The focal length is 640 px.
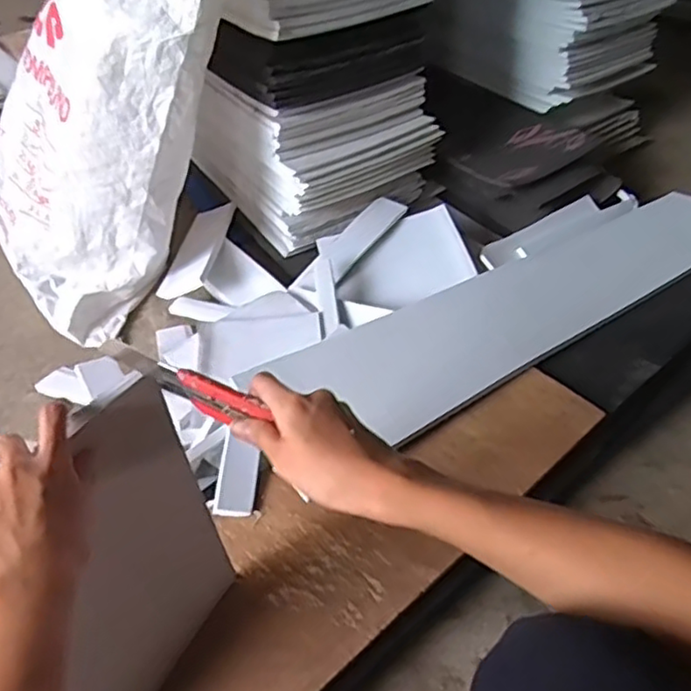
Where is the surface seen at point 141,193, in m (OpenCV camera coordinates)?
(-0.290, -0.218, 0.915)

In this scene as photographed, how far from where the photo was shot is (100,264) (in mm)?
993

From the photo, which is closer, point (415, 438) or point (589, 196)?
point (415, 438)

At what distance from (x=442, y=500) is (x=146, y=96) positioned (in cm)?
69.0

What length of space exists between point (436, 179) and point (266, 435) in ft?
2.970

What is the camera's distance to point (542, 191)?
108.6 centimetres

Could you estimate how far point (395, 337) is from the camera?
0.920 meters

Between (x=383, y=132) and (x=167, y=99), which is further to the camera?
(x=383, y=132)

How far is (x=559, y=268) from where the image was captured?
40.06 inches

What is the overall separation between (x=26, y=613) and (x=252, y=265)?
77.2 cm

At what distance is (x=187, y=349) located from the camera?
88.4 centimetres

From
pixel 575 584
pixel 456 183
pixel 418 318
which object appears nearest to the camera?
pixel 575 584

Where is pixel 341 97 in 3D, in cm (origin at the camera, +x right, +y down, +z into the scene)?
(-0.6, -39.0, 97.4)

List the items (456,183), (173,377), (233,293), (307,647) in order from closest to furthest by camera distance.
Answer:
(173,377), (307,647), (233,293), (456,183)

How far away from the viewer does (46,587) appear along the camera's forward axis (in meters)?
0.353

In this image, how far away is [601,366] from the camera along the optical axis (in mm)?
839

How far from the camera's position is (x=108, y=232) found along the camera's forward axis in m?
0.961

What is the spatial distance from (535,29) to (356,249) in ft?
1.873

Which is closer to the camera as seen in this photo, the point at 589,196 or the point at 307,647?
the point at 307,647

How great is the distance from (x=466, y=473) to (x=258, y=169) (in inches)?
24.66

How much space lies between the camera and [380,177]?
1.109m

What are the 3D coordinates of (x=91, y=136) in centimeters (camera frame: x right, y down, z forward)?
(-33.7, -28.0, 85.2)

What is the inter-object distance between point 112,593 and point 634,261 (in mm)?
877
